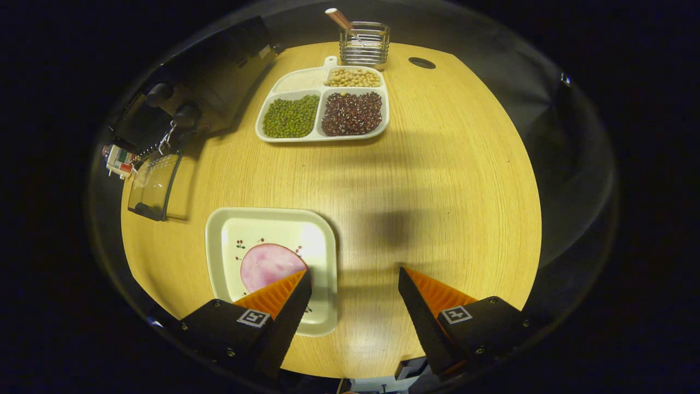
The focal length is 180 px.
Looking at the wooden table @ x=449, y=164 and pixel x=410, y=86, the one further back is pixel x=410, y=86.
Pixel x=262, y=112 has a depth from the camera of 18.2 centimetres.
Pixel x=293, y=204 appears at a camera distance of 17.7 centimetres.
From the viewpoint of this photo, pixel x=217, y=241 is 16.1 centimetres away.
